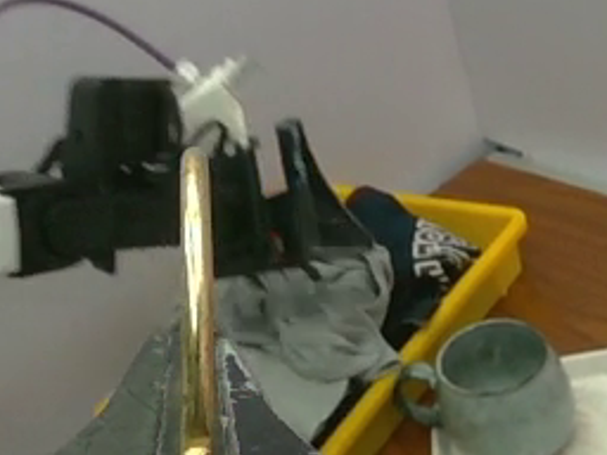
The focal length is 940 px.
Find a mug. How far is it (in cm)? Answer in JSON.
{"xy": [499, 380], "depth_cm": 68.8}
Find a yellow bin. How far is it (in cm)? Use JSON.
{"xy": [494, 226], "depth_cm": 86.7}
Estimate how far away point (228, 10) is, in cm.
90.2
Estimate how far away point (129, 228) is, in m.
0.61
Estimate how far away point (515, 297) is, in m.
0.86
